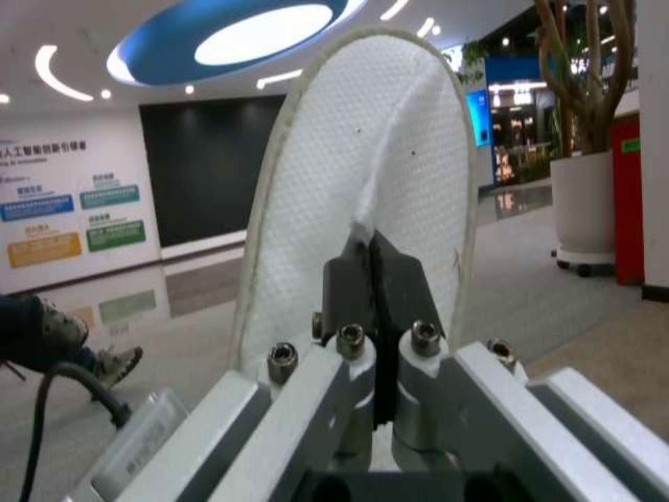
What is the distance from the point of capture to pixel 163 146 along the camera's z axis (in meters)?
5.635

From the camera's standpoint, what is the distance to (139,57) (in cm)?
470.3

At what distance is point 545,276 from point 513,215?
2446 mm

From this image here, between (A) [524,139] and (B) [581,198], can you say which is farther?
(A) [524,139]

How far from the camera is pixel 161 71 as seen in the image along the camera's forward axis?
5.092 m

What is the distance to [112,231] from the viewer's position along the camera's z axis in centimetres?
544.7

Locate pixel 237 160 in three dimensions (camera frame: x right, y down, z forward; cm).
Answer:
(-175.5, -120.7, 593.3)

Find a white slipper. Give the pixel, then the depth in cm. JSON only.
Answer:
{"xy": [334, 160], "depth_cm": 15.0}

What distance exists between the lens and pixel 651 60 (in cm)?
127.8

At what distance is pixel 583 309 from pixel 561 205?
593mm

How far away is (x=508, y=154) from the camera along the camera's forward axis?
6152 mm

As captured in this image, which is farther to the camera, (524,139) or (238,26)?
(524,139)

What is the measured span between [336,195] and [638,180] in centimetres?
186.1

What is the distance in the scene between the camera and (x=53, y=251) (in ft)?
16.949

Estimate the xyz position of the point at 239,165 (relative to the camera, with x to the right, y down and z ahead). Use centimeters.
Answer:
(-172.0, -114.4, 594.5)

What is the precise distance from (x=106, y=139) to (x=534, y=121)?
7.682m

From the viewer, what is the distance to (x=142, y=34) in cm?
430.6
